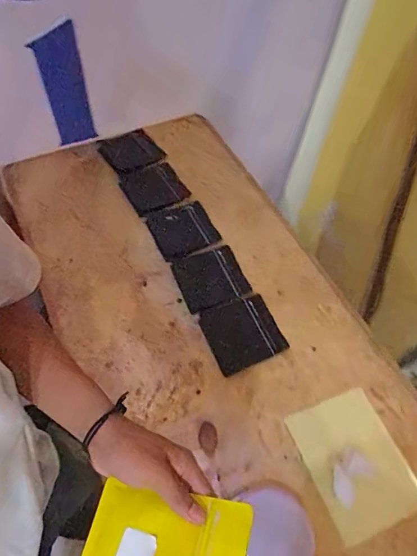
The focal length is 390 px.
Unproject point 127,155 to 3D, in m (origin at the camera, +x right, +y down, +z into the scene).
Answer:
(-0.213, -0.324, 1.038)

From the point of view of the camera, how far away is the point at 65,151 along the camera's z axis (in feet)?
3.326

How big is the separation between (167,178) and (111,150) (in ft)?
0.536

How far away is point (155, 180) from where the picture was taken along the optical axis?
1.014 m

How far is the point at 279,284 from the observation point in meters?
0.855

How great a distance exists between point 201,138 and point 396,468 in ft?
2.997

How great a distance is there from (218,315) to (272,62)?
0.673 m

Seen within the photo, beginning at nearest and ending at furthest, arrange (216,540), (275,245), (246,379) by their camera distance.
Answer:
(216,540)
(246,379)
(275,245)

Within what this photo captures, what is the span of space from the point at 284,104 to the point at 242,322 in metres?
0.735

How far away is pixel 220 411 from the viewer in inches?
28.53

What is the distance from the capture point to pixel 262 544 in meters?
0.593

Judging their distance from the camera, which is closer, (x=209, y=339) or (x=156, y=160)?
(x=209, y=339)

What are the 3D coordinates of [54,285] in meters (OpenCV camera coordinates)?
(-0.335, 0.015, 0.857)

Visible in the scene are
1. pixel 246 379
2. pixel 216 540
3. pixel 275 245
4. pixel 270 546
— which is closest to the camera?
pixel 216 540

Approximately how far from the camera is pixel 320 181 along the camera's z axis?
4.762 feet

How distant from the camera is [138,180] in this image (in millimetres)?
1007

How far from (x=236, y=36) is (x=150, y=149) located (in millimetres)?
374

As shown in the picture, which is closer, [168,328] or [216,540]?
[216,540]

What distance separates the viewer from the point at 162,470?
35.1 centimetres

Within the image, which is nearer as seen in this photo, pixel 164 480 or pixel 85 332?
pixel 164 480

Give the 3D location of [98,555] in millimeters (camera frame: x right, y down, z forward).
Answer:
(-96, 241, 341)

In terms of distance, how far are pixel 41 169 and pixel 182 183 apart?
353 millimetres

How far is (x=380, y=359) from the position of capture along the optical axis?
2.602 feet
